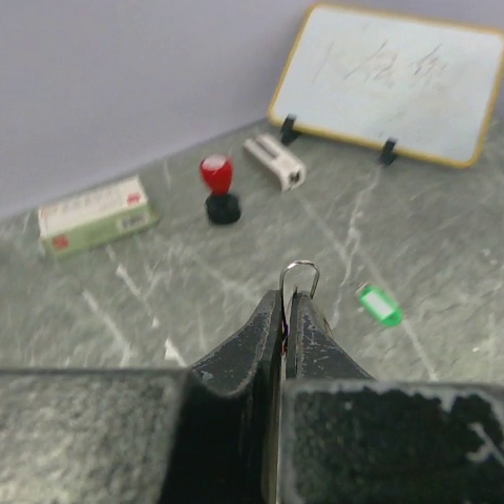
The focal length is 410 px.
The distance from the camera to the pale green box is 43 cm.
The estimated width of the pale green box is 6 cm.
